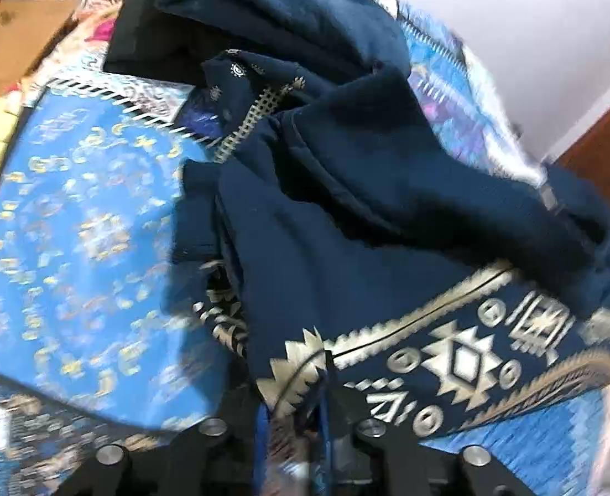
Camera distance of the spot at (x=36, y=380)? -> approx. 13.2 cm
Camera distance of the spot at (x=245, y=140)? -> approx. 19.4 cm
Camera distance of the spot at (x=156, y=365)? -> approx. 16.2 cm
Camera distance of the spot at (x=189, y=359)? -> approx. 16.8 cm
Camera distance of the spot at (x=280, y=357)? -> approx. 10.6 cm
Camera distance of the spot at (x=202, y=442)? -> approx. 6.3 cm
